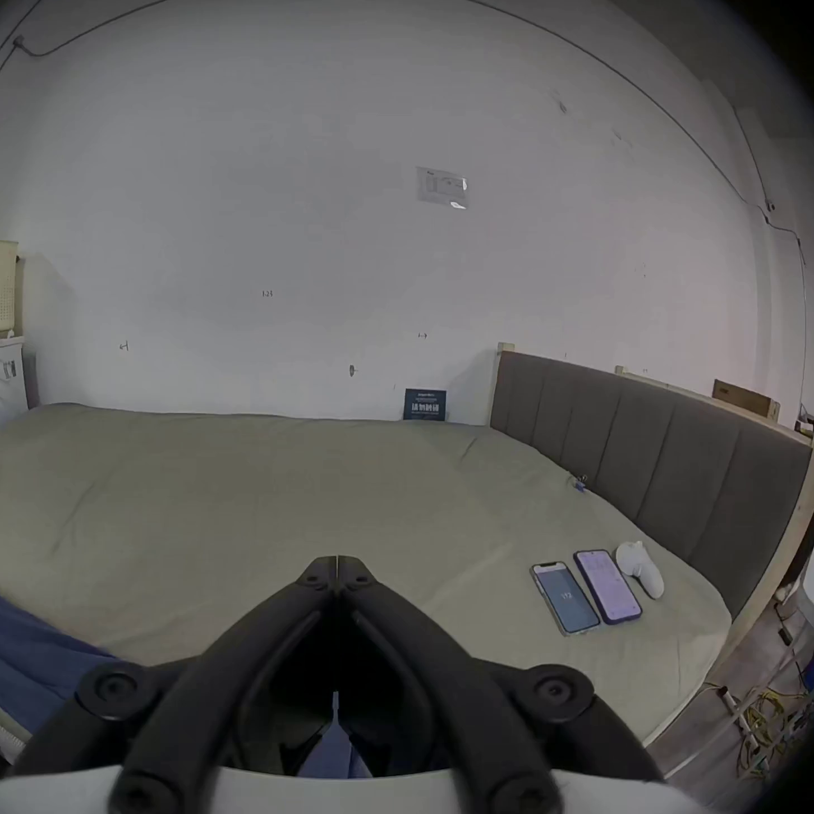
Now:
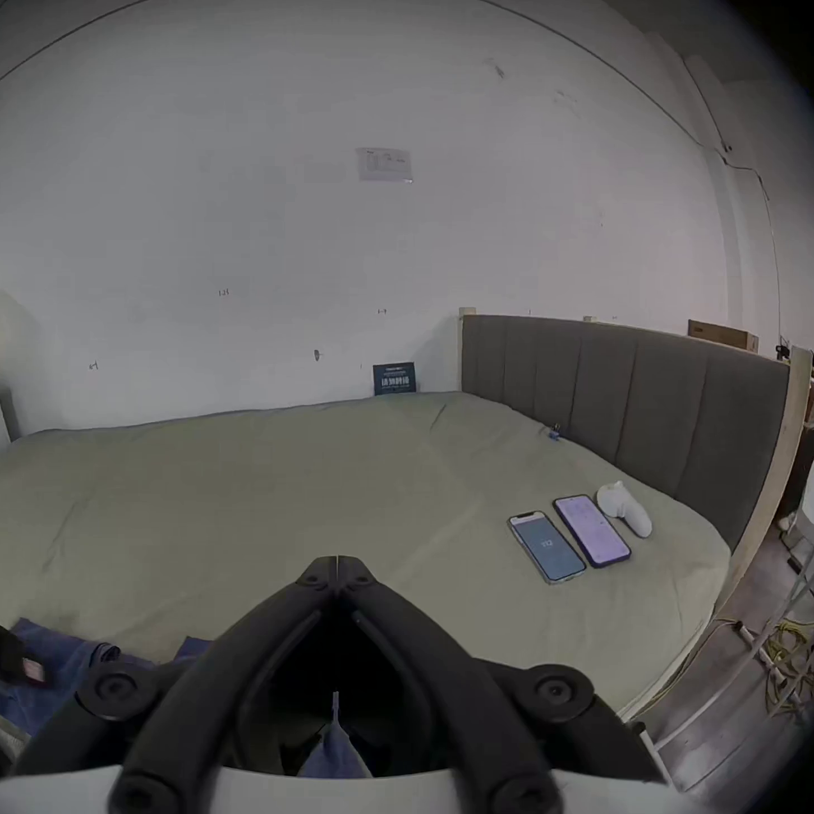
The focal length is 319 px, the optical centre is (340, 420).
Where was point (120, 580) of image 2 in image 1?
[133, 578]
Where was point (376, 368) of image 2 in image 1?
[408, 391]
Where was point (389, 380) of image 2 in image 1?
[419, 406]
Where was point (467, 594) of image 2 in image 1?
[487, 637]
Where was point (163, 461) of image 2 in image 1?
[186, 456]
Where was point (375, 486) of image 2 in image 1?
[403, 515]
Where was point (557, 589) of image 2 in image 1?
[572, 641]
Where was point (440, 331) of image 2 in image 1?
[477, 364]
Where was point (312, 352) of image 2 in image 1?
[347, 367]
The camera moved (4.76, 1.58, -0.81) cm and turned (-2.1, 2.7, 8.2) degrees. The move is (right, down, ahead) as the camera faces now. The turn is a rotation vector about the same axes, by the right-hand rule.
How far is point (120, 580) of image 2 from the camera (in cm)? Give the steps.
Same point in image 1: (133, 578)
Lens distortion: too large to triangulate
Depth ~ 35.6 cm
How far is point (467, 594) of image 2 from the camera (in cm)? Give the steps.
Same point in image 1: (487, 637)
Lens distortion: too large to triangulate
Depth ~ 33.5 cm
